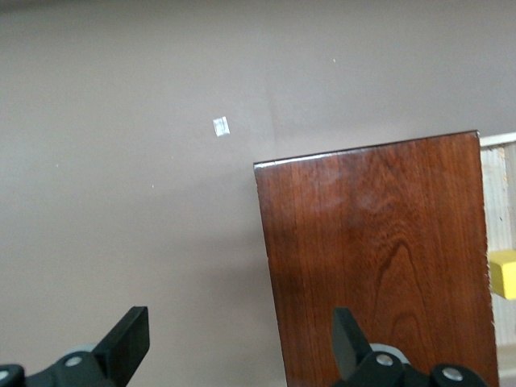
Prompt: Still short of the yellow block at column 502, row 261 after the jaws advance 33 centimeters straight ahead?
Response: no

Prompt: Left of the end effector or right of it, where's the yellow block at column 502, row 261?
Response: right

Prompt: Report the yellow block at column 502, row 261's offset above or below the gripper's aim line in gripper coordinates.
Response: 4.7 centimeters down

